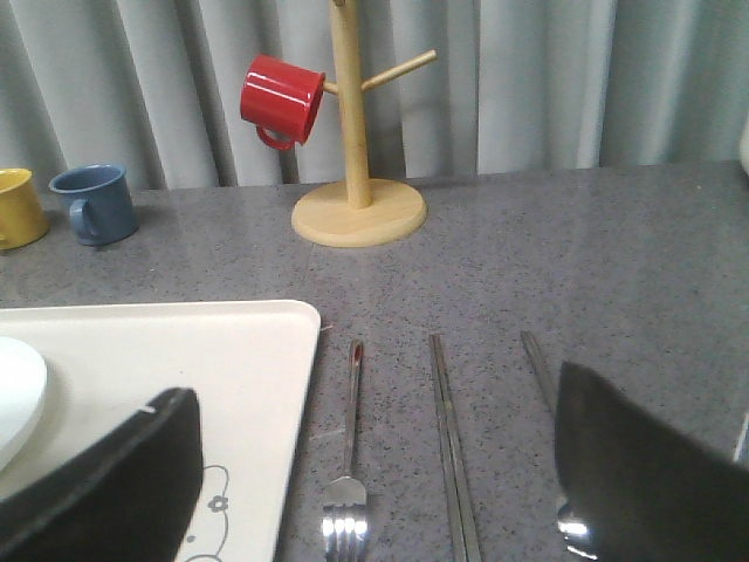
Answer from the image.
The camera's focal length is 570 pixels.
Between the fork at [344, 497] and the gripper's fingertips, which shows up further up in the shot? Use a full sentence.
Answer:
The gripper's fingertips are further up in the shot.
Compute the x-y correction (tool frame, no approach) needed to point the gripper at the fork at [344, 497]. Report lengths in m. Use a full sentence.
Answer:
To line the gripper up with the fork at [344, 497], it should move 0.020 m left and 0.171 m down.
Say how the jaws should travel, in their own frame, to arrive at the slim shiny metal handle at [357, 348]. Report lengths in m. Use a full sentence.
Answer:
The hand-frame displacement from the fingertips to the slim shiny metal handle at [357, 348] is 0.016 m left, 0.144 m down and 0.297 m forward.
